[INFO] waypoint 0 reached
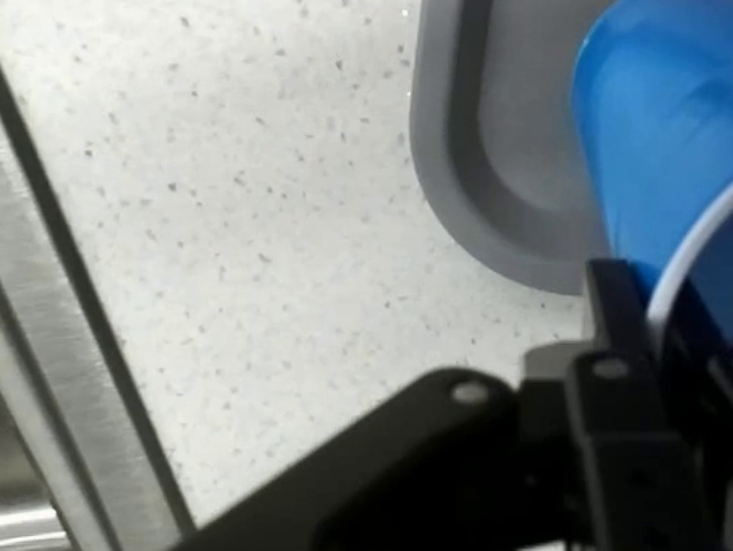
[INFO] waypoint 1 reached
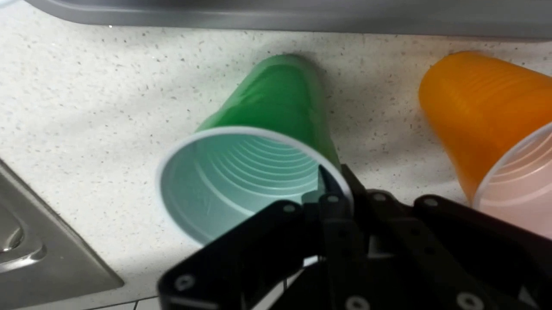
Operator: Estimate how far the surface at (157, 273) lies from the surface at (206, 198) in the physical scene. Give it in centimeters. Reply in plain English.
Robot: Just about 26.3 cm.
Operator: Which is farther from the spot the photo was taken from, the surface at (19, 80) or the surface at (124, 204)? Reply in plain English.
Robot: My answer is the surface at (124, 204).
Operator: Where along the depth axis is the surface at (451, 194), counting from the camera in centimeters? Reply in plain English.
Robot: It's 31.5 cm away.
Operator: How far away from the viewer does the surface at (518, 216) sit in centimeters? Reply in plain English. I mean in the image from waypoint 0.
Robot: Maybe 30.6 cm.
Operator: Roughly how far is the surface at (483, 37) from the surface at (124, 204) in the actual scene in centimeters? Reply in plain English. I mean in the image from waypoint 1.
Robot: I get 34.1 cm.
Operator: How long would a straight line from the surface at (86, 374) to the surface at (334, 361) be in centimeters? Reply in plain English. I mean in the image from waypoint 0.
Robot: Around 8.6 cm.
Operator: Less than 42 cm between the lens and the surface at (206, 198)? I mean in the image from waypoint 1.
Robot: Yes
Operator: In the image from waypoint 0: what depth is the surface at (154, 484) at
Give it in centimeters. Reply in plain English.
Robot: It's 37.7 cm away.
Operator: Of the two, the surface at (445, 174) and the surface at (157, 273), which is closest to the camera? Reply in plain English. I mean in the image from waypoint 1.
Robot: I'd say the surface at (445, 174).
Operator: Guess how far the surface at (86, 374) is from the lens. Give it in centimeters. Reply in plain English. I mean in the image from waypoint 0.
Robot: The surface at (86, 374) sits about 35.4 cm away.
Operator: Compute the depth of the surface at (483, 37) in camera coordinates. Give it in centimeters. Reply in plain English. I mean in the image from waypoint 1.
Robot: The camera is 22.5 cm from the surface at (483, 37).
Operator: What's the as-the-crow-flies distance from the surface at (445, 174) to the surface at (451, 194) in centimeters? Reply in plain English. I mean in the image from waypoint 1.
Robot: Roughly 3.1 cm in a straight line.
